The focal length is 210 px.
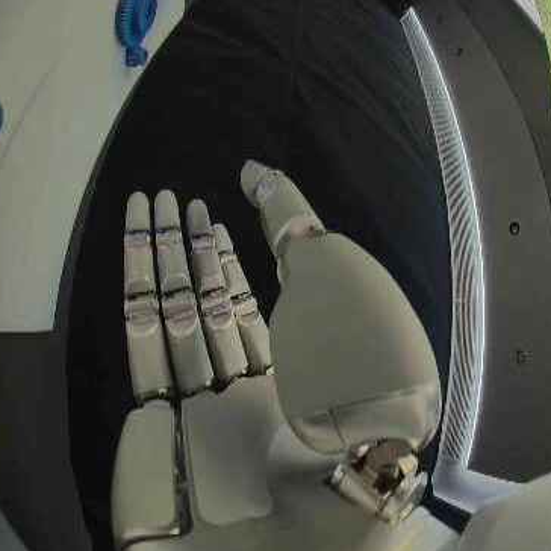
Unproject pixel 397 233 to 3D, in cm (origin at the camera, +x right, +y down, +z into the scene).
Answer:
(60.3, -15.8, 89.4)

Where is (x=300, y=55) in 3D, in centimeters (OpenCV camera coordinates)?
(10.6, -81.3, 72.1)

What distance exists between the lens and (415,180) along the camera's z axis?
1.04 m

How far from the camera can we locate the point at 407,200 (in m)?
0.97

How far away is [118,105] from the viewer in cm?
15.3

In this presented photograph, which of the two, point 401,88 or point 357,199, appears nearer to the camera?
point 357,199

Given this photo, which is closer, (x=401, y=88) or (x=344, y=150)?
(x=344, y=150)

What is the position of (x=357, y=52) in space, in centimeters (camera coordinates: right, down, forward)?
(52.1, -114.2, 92.7)

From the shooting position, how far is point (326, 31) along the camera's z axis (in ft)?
2.68

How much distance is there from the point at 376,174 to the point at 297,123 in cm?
44.5

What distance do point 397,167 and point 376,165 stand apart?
0.710ft

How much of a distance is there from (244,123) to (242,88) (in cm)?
12.7

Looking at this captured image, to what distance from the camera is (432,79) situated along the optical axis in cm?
132.4

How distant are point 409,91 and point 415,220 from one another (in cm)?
105.9

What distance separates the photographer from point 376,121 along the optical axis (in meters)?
0.91

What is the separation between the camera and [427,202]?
109.4 centimetres

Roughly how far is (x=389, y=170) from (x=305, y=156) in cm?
55.3

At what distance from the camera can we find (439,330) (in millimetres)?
1037

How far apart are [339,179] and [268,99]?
37.7 cm

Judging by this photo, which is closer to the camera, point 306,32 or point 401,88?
point 306,32

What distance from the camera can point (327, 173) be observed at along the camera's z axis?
73.7cm
